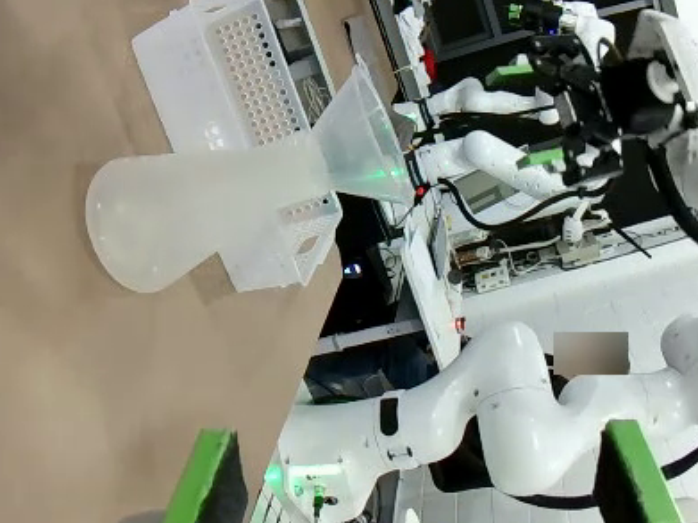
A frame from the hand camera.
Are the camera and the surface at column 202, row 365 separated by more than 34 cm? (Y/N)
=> Y
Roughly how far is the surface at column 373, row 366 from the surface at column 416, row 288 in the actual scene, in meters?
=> 0.52 m
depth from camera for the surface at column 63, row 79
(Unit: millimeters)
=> 441 mm
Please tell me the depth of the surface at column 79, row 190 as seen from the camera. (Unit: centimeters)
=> 44 cm
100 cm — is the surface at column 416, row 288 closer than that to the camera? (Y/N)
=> N
